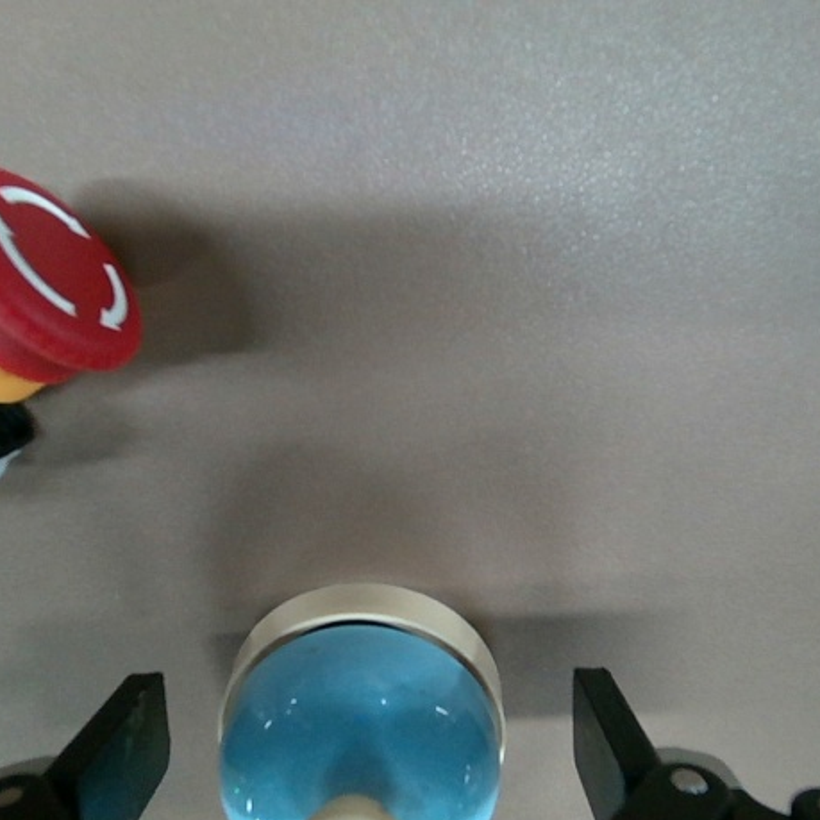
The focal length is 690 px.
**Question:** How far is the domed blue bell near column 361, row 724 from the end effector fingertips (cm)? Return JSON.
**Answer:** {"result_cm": 3.6}

